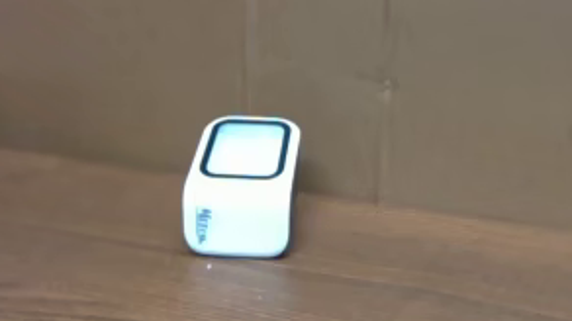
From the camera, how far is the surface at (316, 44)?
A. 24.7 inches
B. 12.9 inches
A. 24.7 inches
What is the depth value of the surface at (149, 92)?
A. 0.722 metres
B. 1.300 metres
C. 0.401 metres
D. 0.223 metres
A. 0.722 metres
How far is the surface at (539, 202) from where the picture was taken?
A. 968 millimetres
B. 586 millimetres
B. 586 millimetres
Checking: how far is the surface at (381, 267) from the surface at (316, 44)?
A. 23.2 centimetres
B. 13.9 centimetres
A. 23.2 centimetres
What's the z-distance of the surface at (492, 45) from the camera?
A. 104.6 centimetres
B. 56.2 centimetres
B. 56.2 centimetres
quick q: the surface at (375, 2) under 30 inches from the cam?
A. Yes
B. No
A. Yes
